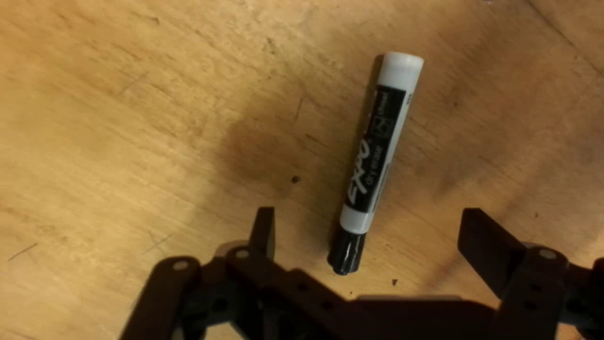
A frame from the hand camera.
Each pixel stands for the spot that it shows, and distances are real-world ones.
Operator: The spot at pixel (160, 293) from the spot at pixel (549, 318), distance?
Robot: It comes to 9.7 cm.
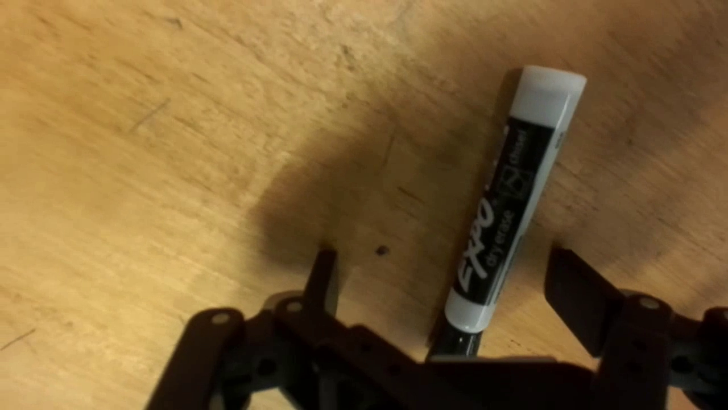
Operator: The spot at pixel (546, 204) from the spot at pixel (406, 168), distance?
Robot: It comes to 5.3 cm.
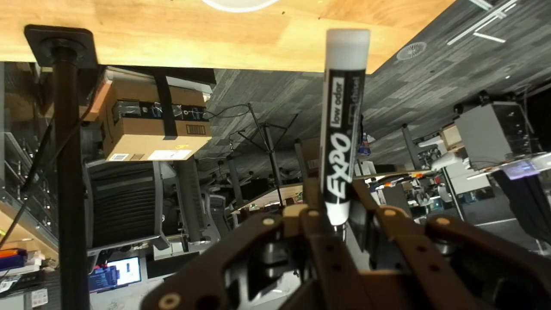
Operator: The spot at pixel (352, 294) from the spot at pixel (223, 75), distance?
Robot: It comes to 205.1 cm.
